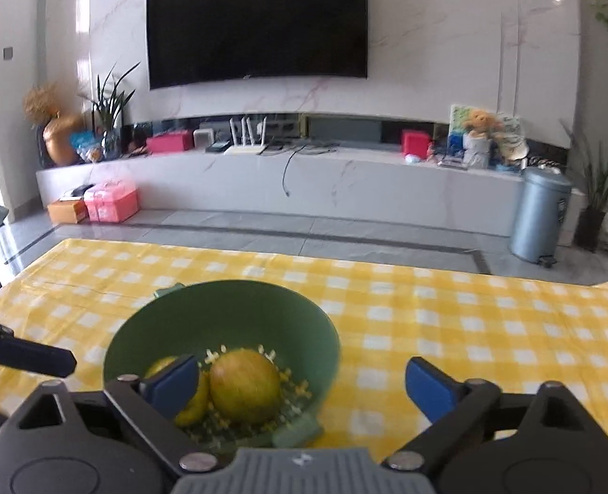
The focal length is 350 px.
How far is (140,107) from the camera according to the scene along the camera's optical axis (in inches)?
75.61

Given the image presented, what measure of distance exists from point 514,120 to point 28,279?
2027 mm

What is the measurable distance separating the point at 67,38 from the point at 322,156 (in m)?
2.068

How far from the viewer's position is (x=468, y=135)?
5.140 feet

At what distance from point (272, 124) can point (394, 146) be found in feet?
2.172

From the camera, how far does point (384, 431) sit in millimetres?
276

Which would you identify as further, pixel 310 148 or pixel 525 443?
pixel 310 148

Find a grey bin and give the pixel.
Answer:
(539,216)

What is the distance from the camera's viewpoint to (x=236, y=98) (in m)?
1.805

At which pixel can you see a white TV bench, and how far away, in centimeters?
(308,185), 168.6 centimeters

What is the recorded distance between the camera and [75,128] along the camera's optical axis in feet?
6.214

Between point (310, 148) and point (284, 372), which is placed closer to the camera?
point (284, 372)

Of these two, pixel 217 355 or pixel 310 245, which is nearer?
pixel 217 355

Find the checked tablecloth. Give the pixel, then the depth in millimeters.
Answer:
(497, 336), 381 millimeters

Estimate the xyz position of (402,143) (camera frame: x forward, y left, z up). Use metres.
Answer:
(1.760, -0.516, 0.552)

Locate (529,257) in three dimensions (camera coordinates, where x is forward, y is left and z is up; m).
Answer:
(1.361, -1.016, -0.029)

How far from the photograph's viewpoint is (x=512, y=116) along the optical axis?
152.6 cm

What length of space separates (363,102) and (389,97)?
138 millimetres

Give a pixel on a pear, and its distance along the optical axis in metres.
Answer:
[245, 386], 0.259 metres

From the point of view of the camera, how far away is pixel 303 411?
292 mm

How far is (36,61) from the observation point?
1839 mm
